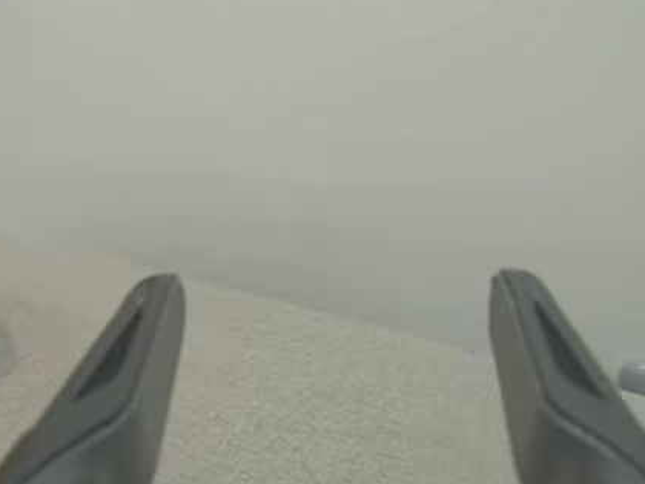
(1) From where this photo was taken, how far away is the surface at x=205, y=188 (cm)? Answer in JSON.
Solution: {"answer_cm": 78.7}
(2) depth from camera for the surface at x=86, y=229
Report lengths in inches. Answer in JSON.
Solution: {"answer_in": 34.6}
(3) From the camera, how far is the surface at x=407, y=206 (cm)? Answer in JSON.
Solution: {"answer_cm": 69.8}
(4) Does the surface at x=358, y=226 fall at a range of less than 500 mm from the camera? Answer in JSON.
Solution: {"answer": false}
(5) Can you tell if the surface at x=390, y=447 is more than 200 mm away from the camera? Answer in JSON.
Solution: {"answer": true}
